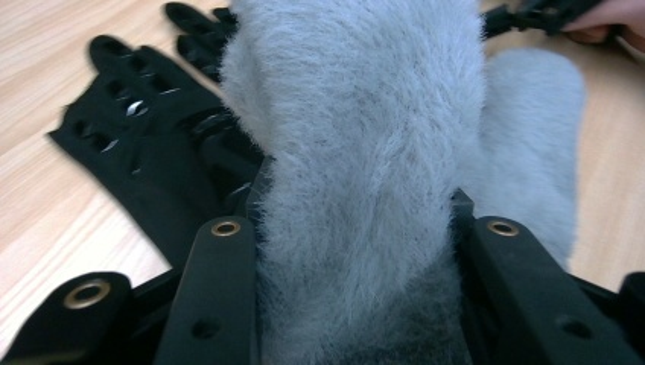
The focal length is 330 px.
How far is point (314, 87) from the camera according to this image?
0.08 meters

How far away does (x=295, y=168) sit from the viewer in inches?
3.17

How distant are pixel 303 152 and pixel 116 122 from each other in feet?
0.61

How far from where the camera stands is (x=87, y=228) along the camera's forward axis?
0.643 feet

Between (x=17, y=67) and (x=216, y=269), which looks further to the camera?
(x=17, y=67)

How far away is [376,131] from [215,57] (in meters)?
0.21

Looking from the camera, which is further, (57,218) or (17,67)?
(17,67)

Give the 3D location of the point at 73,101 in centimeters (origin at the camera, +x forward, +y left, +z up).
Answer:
(23.0, 17.4, 5.7)

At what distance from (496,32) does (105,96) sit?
0.996 ft

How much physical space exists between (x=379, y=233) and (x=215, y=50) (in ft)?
0.73

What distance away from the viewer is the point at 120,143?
207mm

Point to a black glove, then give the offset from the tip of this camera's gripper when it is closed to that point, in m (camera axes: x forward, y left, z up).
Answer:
[143, 137], offset (0.097, 0.124, 0.035)

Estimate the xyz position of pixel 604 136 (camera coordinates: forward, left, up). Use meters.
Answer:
(0.266, -0.231, 0.037)

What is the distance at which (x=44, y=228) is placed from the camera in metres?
0.19

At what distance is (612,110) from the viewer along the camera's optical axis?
0.28m

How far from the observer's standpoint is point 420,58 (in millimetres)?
84

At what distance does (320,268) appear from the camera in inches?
3.08

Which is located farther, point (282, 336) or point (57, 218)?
point (57, 218)

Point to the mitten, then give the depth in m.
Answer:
[358, 137], 0.082 m
